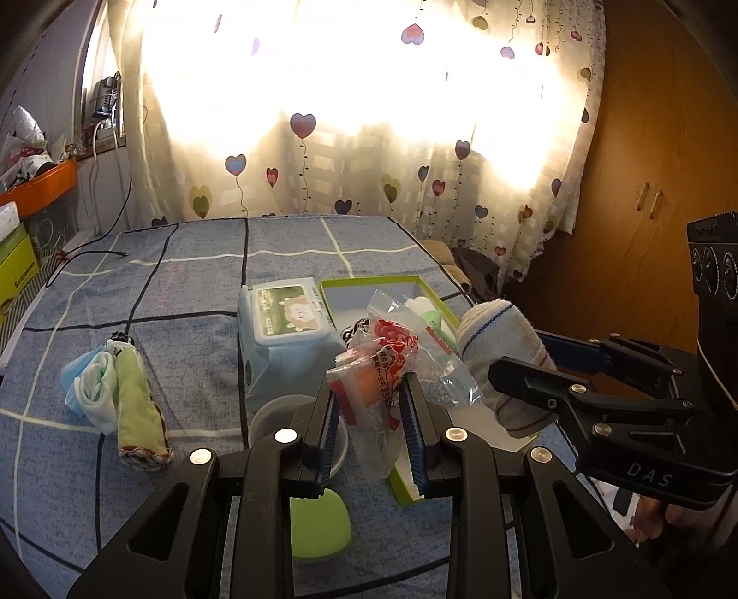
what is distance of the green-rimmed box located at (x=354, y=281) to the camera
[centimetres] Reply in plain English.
Looks like 39cm.

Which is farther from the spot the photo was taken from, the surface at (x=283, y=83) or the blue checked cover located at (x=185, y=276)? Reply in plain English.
The surface at (x=283, y=83) is further.

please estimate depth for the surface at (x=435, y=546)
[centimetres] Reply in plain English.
The depth is 17cm.

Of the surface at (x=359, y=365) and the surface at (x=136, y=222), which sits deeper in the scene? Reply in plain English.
The surface at (x=136, y=222) is deeper.

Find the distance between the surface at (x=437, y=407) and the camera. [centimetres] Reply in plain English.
Somewhere near 10cm.

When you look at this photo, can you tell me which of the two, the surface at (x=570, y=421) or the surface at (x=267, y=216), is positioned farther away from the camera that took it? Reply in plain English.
The surface at (x=267, y=216) is the more distant one.

